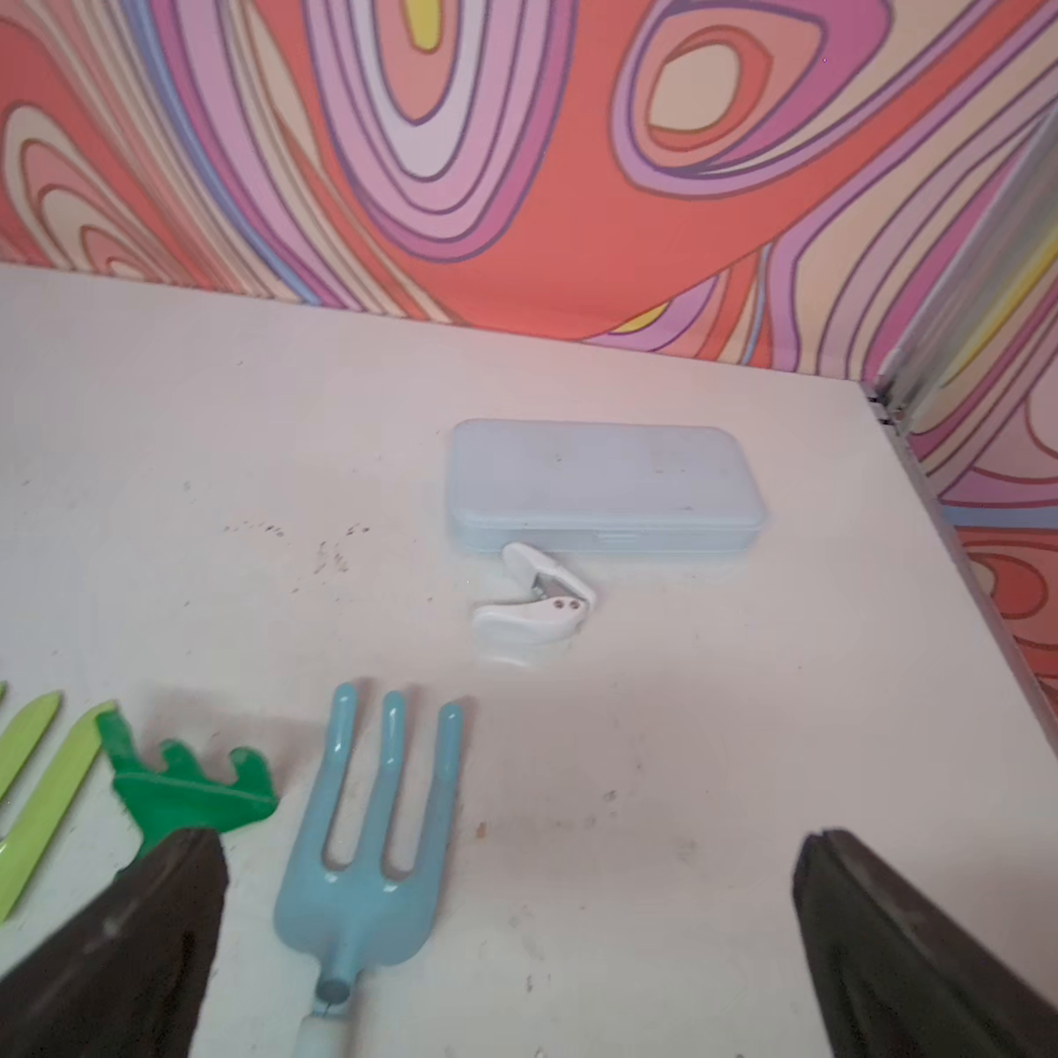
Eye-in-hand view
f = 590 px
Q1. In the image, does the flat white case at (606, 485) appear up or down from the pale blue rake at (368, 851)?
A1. Up

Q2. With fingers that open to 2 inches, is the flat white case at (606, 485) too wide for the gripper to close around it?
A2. Yes

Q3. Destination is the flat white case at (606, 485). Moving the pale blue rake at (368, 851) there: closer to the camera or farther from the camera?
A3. Farther

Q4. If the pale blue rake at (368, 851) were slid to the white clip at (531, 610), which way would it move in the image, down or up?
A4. Up

